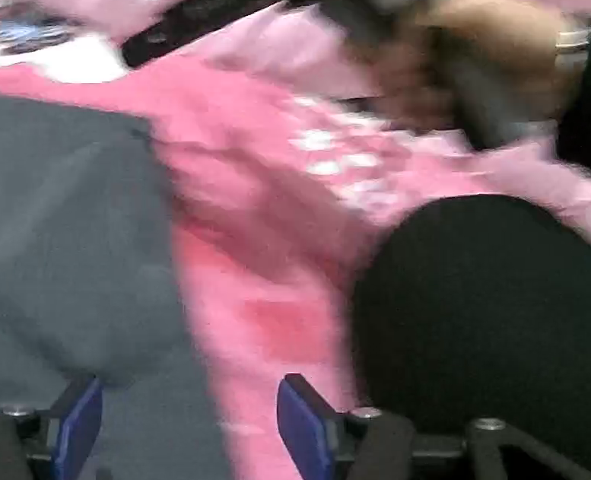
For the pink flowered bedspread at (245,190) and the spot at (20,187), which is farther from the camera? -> The pink flowered bedspread at (245,190) lies farther out.
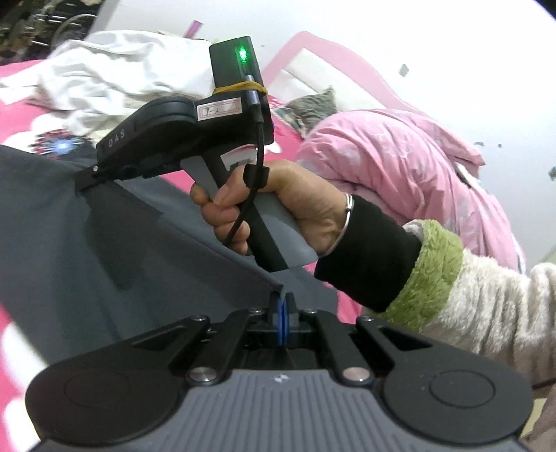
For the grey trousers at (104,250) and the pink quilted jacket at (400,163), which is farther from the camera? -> The pink quilted jacket lies farther out.
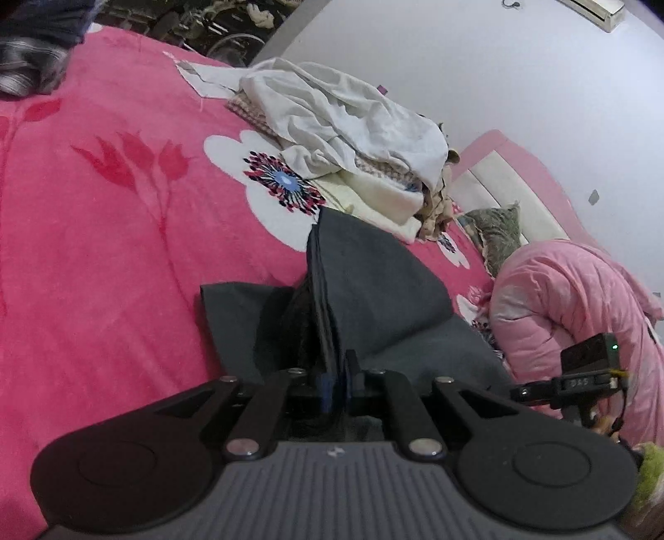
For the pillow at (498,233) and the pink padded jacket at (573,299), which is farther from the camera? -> The pillow lies farther out.
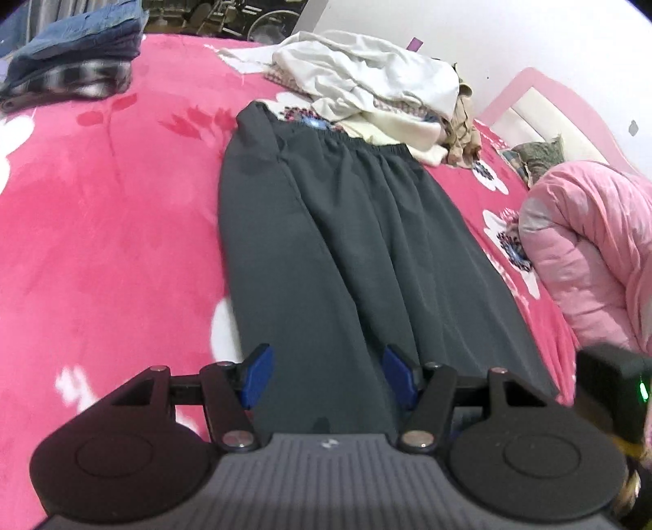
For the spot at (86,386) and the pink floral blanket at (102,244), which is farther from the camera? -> The pink floral blanket at (102,244) lies farther out.
